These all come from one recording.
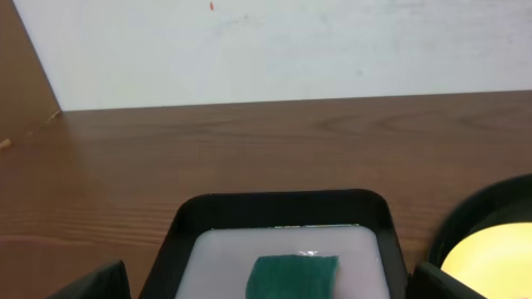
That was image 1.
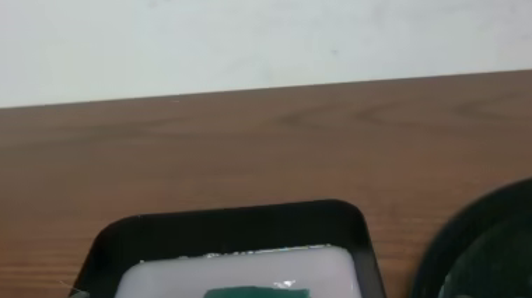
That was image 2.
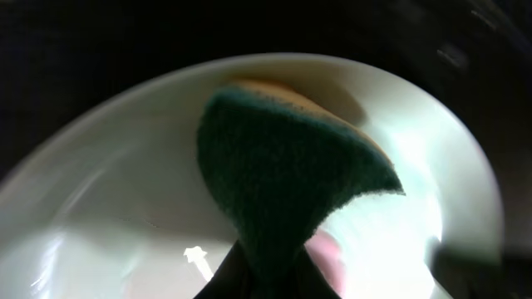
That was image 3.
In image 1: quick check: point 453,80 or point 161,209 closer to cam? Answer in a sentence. In the comparison between point 453,80 and point 161,209, the closer to the camera is point 161,209.
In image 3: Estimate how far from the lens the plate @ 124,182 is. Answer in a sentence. The distance from the camera to the plate @ 124,182 is 94 mm.
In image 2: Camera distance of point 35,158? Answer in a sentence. The camera is separated from point 35,158 by 515 mm.
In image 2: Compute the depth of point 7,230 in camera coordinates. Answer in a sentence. From the lens, point 7,230 is about 406 mm away.
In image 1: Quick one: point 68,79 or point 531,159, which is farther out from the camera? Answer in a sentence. Comparing point 531,159 with point 68,79, the object at greater depth is point 68,79.
